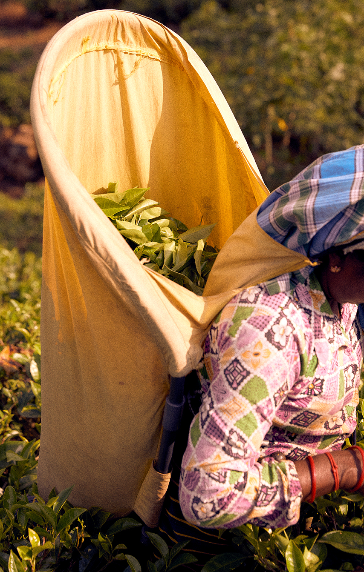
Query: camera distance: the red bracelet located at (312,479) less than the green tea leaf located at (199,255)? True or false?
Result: True.
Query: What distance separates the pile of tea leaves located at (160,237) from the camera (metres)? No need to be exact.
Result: Around 1.19 metres.
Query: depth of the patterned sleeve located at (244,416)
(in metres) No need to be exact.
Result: Around 0.93 metres.
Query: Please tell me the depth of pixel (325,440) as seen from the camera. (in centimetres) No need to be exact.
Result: Around 107 centimetres.
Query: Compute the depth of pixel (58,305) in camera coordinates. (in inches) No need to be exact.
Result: Around 42 inches.
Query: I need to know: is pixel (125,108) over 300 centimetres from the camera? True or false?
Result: False.
